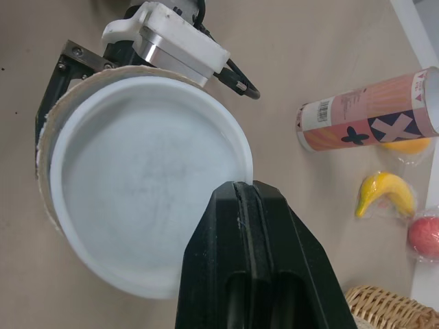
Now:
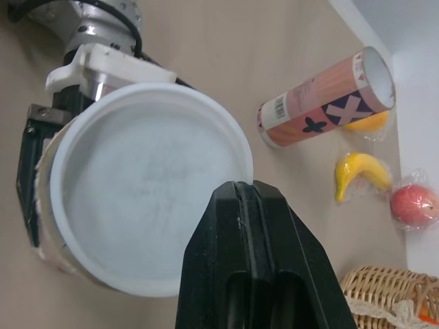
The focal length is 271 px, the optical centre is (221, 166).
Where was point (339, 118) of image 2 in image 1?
[383, 134]
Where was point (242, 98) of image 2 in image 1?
[287, 94]
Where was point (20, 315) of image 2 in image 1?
[49, 254]
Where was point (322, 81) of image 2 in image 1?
[375, 93]
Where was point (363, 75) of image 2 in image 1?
[421, 96]
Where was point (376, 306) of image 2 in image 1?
[374, 327]
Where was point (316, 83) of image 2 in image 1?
[368, 95]
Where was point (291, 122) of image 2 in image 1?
[331, 128]
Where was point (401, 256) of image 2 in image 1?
[407, 284]
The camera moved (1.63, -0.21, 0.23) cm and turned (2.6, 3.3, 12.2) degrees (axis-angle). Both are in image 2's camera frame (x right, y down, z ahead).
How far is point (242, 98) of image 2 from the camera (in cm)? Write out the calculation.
Match in image 1: (287, 94)
Lens distortion: small
Corrected for the turn = (287, 94) rotated by (-2.6, -3.3, -12.2) degrees = (255, 97)
Shift in x = 255 - 242 = 13 px
Pixels from centre = 255 - 221 = 34 px
Depth = (focal length × move right - pixels from centre × move ahead) / shift = (271 × 1.63 - 34 × 0.23) / 13 = (441.73 - 7.82) / 13 = 433.91 / 13 = 33.4 cm
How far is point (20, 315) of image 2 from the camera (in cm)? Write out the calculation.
Match in image 1: (49, 254)
Lens distortion: small
Corrected for the turn = (49, 254) rotated by (-2.6, -3.3, -12.2) degrees = (48, 310)
Shift in x = 48 - 20 = 28 px
Pixels from centre = 48 - 221 = -173 px
Depth = (focal length × move right - pixels from centre × move ahead) / shift = (271 × 1.63 - (-173) × 0.23) / 28 = (441.73 - (-39.79)) / 28 = 481.52 / 28 = 17.2 cm
